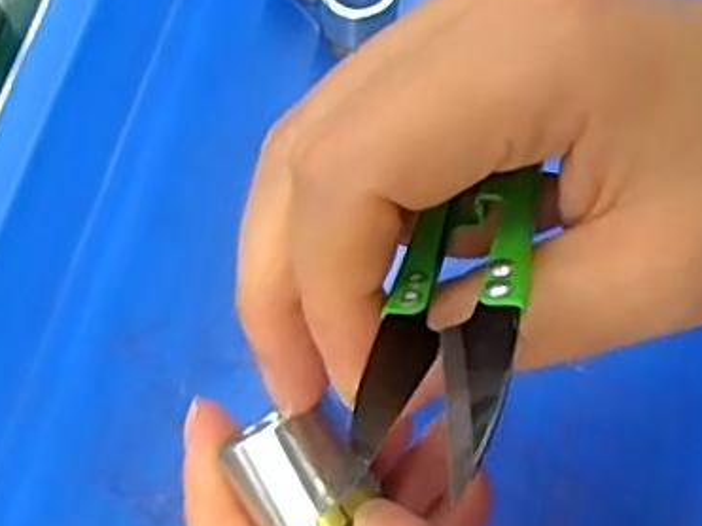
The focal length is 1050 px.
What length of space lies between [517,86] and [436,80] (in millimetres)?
12

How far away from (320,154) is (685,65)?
5.8 cm

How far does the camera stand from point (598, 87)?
0.501 ft

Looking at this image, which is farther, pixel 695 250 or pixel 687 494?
pixel 687 494

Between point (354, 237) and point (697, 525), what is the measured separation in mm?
160

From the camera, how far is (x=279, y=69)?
12.68 inches

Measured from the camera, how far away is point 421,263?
0.17 metres

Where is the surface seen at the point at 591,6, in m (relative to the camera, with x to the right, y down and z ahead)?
(0.036, -0.038, 0.153)

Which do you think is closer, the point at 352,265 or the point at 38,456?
the point at 352,265

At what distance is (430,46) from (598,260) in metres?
0.04

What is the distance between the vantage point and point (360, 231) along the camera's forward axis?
6.05 inches

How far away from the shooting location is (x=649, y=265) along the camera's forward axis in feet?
0.54

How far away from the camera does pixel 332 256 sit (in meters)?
0.15

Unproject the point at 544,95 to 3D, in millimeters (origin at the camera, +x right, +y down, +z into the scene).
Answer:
(28, -24, 151)

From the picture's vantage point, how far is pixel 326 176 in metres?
0.15

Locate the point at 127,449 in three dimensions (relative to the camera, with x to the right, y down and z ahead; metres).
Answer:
(-0.059, 0.049, 0.286)

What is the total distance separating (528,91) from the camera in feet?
0.49

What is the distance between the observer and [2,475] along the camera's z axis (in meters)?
0.28

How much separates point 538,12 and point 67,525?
7.62 inches

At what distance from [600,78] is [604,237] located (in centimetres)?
2.7

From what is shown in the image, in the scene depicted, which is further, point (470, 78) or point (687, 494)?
point (687, 494)
